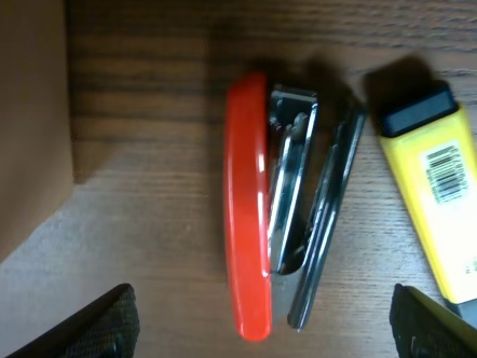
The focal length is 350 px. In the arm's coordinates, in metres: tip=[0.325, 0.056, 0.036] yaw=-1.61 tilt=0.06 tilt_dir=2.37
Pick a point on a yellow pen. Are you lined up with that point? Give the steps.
Yellow pen: at (426, 138)
Where the gripper would land: (269, 247)
Error right in the picture: about 0.047 m
Error up in the picture: about 0.036 m
Picture right, in the arm's axes = (cos(yaw), sin(yaw)) = (cos(-1.61), sin(-1.61)) = (-0.039, -0.999)
Picture up, in the arm's axes = (-sin(yaw), cos(yaw)) = (0.999, -0.039)
Move = error right * picture right + error up * picture up = 0.047 * (-0.039, -0.999) + 0.036 * (0.999, -0.039) = (0.034, -0.048) m
New position = tip + move = (0.325, 0.056) + (0.034, -0.048) = (0.359, 0.008) m
Length of the move = sqrt(0.034^2 + (-0.048)^2) = 0.059 m
Lined up (within 0.02 m)? 0.059 >= 0.02, so no
